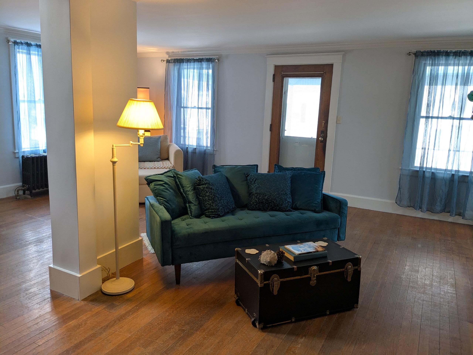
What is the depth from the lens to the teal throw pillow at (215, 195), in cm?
313.0
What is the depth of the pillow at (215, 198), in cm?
313.0
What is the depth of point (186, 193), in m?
3.005
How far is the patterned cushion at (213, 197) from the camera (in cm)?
313.0
